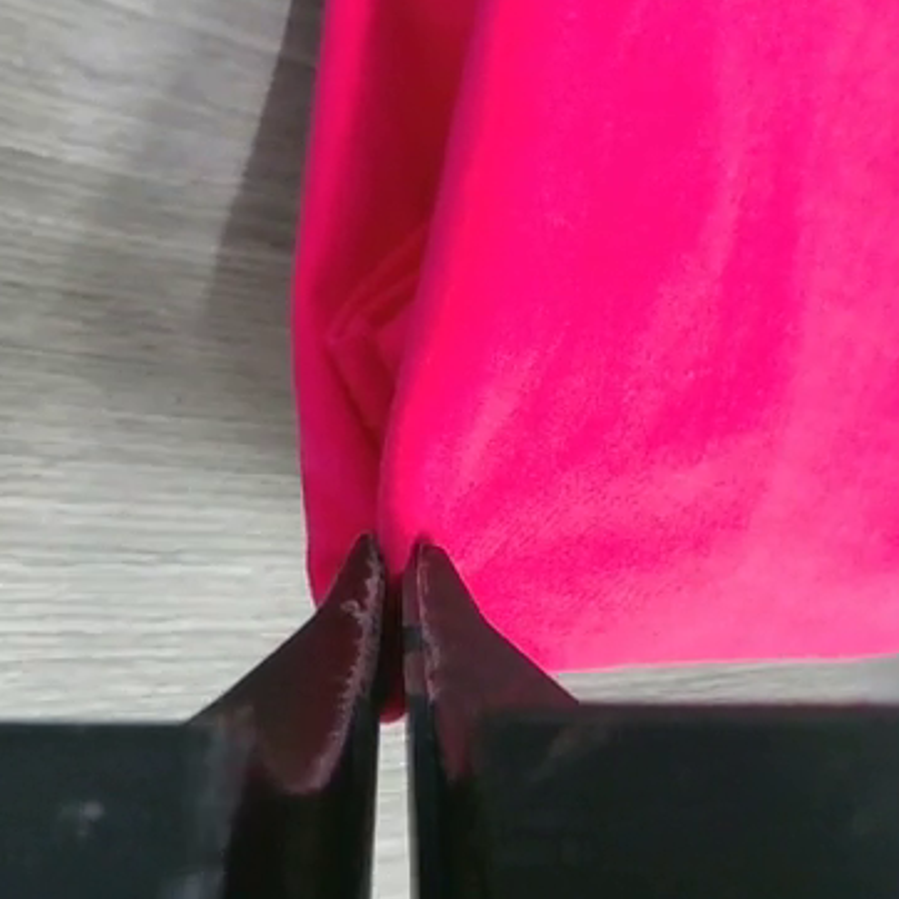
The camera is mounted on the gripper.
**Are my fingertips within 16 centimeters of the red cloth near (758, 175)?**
yes

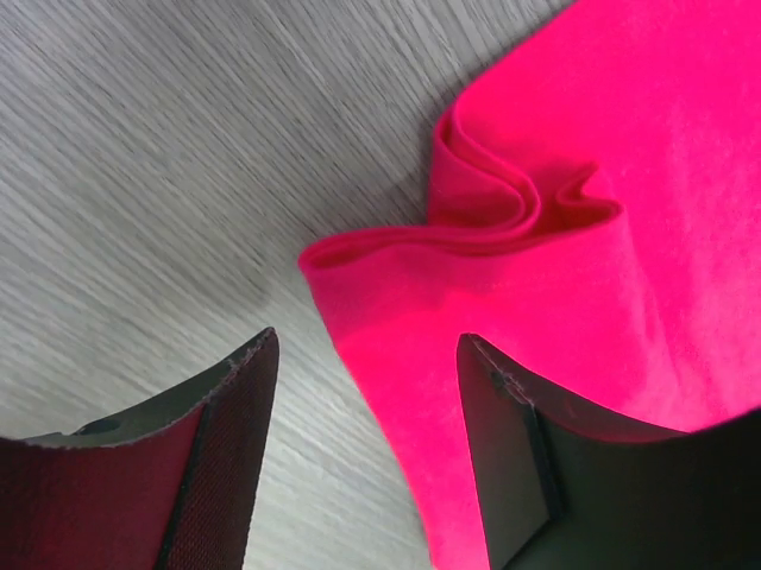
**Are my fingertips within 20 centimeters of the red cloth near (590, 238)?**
yes

